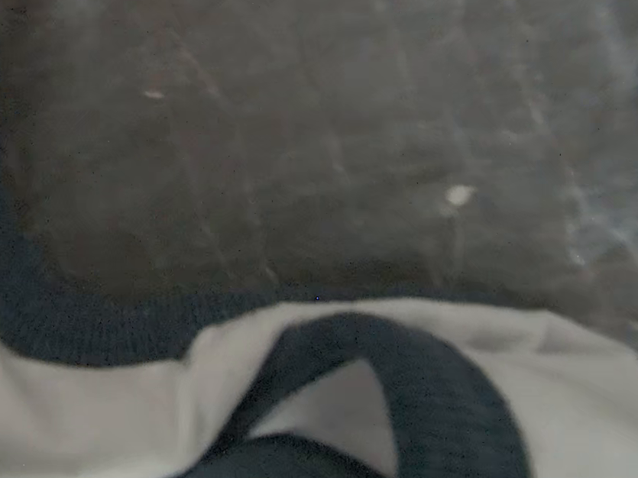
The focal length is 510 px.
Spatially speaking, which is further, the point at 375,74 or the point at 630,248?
the point at 630,248

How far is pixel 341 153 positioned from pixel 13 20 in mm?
65

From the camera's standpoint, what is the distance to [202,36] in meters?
0.09

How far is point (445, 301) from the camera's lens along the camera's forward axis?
114mm

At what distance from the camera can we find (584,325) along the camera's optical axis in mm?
122

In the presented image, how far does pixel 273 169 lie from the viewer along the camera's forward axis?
98 mm

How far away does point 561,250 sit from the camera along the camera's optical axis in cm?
11.6

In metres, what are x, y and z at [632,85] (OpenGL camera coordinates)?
(0.051, 0.026, -0.108)

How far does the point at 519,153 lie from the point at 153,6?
0.07 m

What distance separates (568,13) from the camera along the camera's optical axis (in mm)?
101

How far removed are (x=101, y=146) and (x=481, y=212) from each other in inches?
2.81

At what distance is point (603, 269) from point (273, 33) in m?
0.07

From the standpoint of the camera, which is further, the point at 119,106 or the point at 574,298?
the point at 574,298

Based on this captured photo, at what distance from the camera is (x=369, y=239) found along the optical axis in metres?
0.11

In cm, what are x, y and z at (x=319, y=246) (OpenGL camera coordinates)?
(-0.1, -0.1, -10.5)

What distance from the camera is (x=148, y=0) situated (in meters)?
0.08

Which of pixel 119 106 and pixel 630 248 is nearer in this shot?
pixel 119 106

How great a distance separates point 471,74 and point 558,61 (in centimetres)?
1.4

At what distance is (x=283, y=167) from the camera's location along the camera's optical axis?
99 mm

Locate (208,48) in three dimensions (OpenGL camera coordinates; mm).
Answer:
(-19, 32, -88)

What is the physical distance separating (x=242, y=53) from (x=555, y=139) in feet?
0.19
